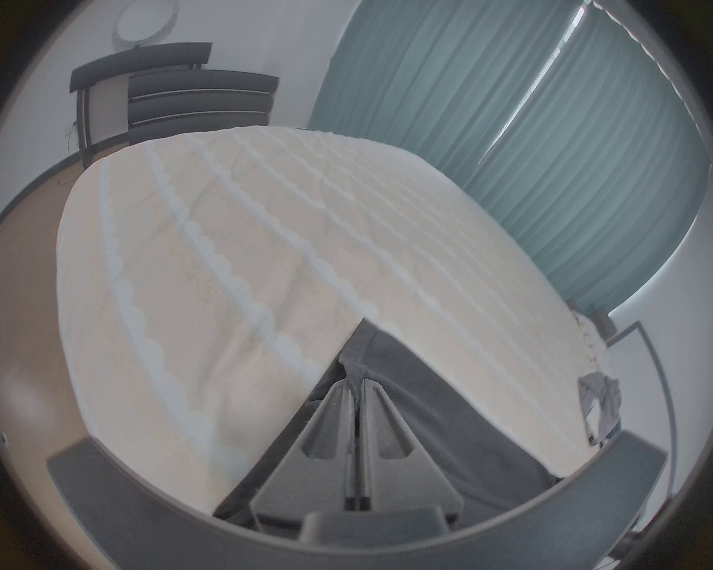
Operator: Camera distance of point <287, 400>?
Robot: It's roughly 4.3 inches from the lens.
Operator: quick q: point <445, 160> under 20 inches from the cam?
Robot: no
Operator: How far away does point <206, 296> sit from the point where this was shot?
Robot: 4.8 inches from the camera.
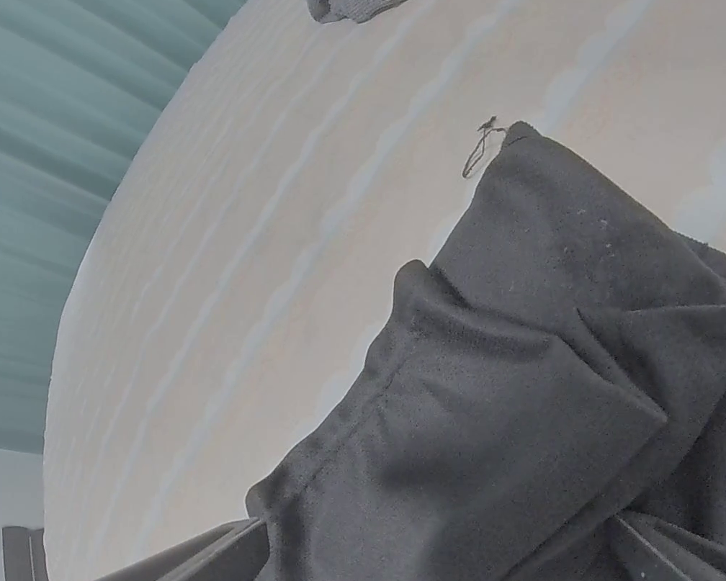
Operator: Camera distance of point <205, 191>?
Robot: It's roughly 15.0 inches from the lens.
Operator: quick q: point <181, 255> under 7 inches from the cam?
Robot: no
Operator: How far away does point <364, 428> sit from the point where this was shot?
Robot: 5.3 inches from the camera.
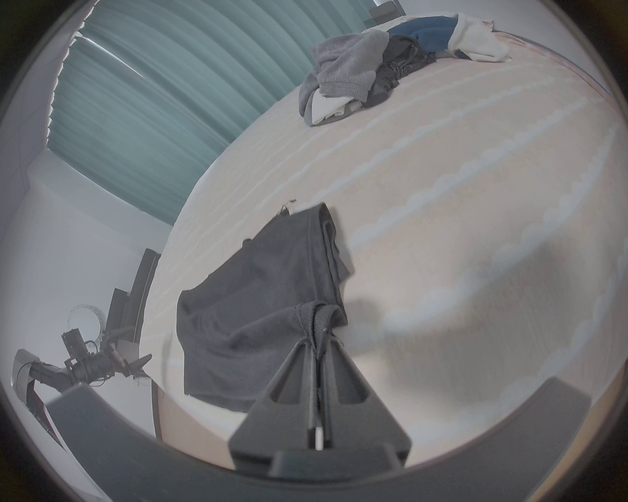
Operator: Camera distance of point <179, 219>?
Robot: It's roughly 37.4 inches from the lens.
Operator: quick q: point <282, 112> under 50 inches from the cam?
Robot: yes
Operator: How far away does point <309, 114> sit from the point where this was shot?
Robot: 11.3 inches from the camera.
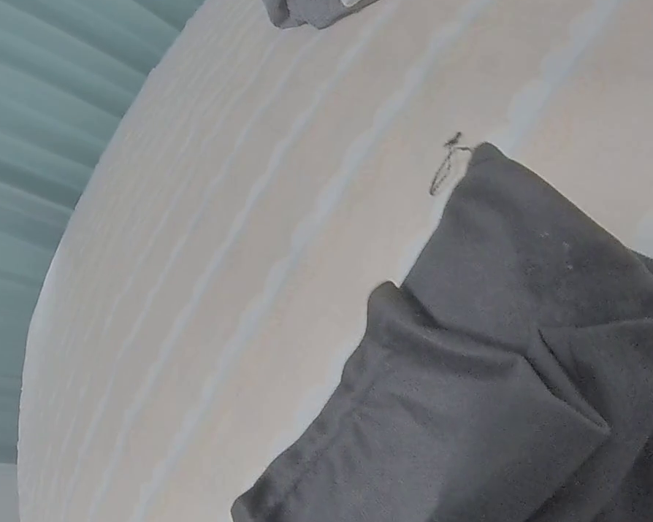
Operator: Camera distance of point <172, 439>?
Robot: It's roughly 9.6 inches from the lens.
Operator: quick q: point <81, 414> under 30 inches from the cam?
Robot: yes
Operator: How far away does point <624, 507> sit from the point where this was shot?
Robot: 2.8 inches from the camera.
